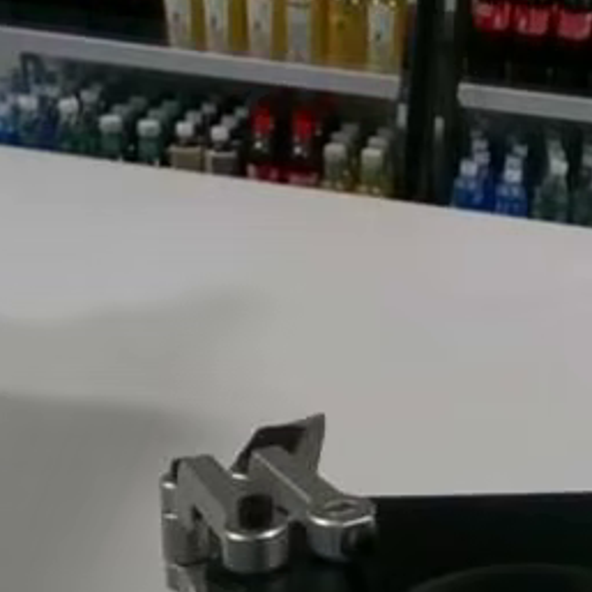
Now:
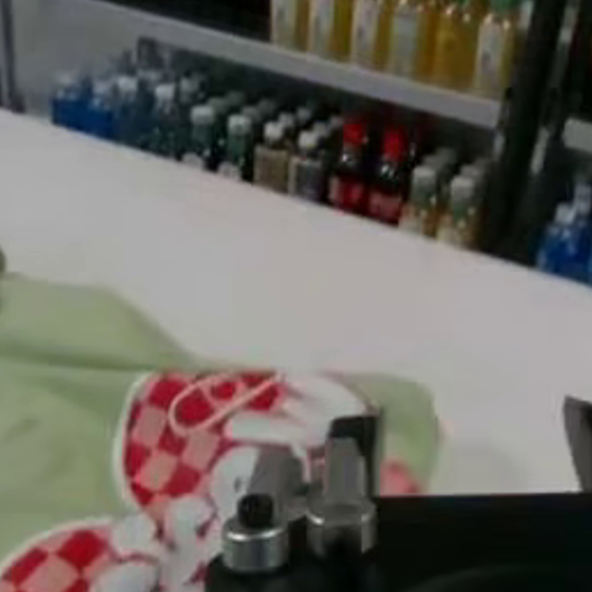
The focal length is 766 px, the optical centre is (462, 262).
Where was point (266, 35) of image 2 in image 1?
[163, 39]
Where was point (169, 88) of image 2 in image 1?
[71, 101]
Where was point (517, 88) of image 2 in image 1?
[410, 60]
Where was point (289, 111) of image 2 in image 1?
[194, 108]
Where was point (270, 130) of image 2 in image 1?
[181, 128]
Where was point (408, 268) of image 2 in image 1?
[377, 222]
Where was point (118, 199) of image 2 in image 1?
[124, 202]
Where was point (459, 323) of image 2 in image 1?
[429, 256]
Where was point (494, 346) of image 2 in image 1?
[460, 269]
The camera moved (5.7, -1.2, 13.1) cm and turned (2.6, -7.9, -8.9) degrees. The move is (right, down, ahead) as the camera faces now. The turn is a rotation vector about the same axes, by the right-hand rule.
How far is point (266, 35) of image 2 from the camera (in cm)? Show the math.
Same point in image 1: (163, 39)
Lens distortion: small
Corrected for the turn = (163, 39) rotated by (-2.6, 7.9, 8.9) degrees = (315, 51)
Parallax in x = 315 - 266 = 49 px
Pixels from centre = 315 - 462 = -147 px
Depth = (focal length * move right - pixels from centre * move ahead) / parallax = (766 * 5.7 - (-147) * 13.1) / 49 = (4366.2 - (-1925.7)) / 49 = 6291.9 / 49 = 128.4 cm
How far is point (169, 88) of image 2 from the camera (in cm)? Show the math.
Same point in image 1: (71, 101)
Lens distortion: small
Corrected for the turn = (71, 101) rotated by (-2.6, 7.9, 8.9) degrees = (223, 98)
Parallax in x = 223 - 169 = 54 px
Pixels from centre = 223 - 462 = -239 px
Depth = (focal length * move right - pixels from centre * move ahead) / parallax = (766 * 5.7 - (-239) * 13.1) / 54 = (4366.2 - (-3130.9)) / 54 = 7497.1 / 54 = 138.8 cm
